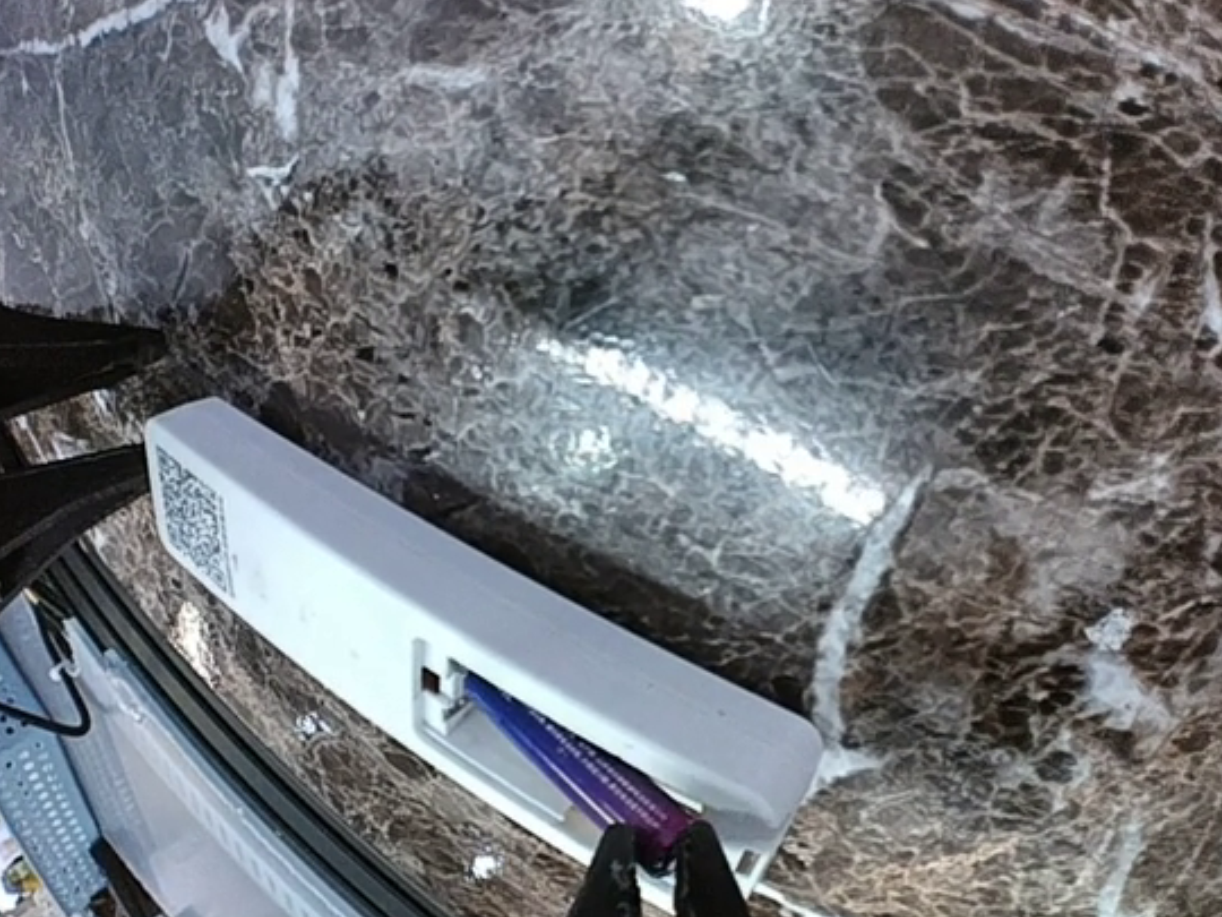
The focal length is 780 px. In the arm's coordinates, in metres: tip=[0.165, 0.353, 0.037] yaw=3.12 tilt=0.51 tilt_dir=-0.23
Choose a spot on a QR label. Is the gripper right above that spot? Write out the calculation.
QR label: at (191, 503)
Where the gripper would land: (739, 742)
Offset right in the picture ≈ -0.113 m
Offset up in the picture ≈ 0.025 m
Picture right, in the arm's axes = (cos(yaw), sin(yaw)) = (cos(3.12), sin(3.12)) = (-1.000, 0.022)
Picture up, in the arm's axes = (-sin(yaw), cos(yaw)) = (-0.022, -1.000)
Move = offset right · picture right + offset up · picture up = -0.113 · (-1.000, 0.022) + 0.025 · (-0.022, -1.000) = (0.112, -0.027) m
Target = tip + move = (0.165, 0.353) + (0.112, -0.027) = (0.277, 0.326) m
Length of the move = √(0.112² + (-0.027)²) = 0.115 m
Lined up (within 0.02 m)? 0.115 ≥ 0.02, so no
